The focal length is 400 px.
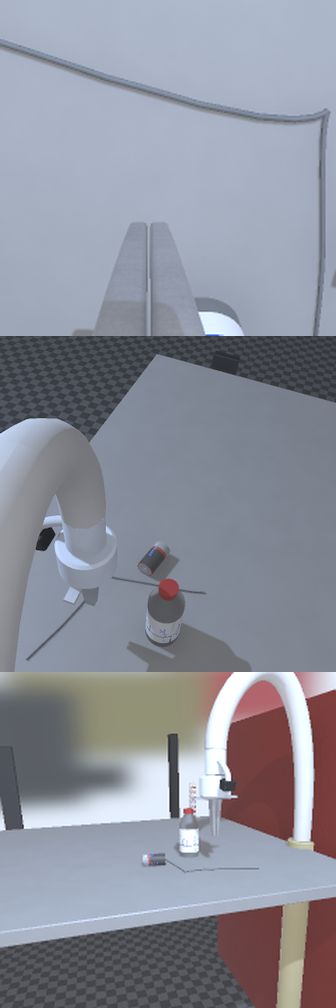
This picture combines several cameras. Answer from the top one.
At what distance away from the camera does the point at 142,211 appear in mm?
221

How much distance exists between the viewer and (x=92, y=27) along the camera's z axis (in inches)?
7.50

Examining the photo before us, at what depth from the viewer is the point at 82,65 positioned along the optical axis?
19.6 cm

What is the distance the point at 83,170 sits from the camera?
0.212 m

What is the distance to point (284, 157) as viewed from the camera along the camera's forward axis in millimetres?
216

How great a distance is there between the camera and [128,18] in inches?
7.48

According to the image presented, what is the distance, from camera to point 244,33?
0.640ft

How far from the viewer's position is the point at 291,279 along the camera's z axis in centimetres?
24.0
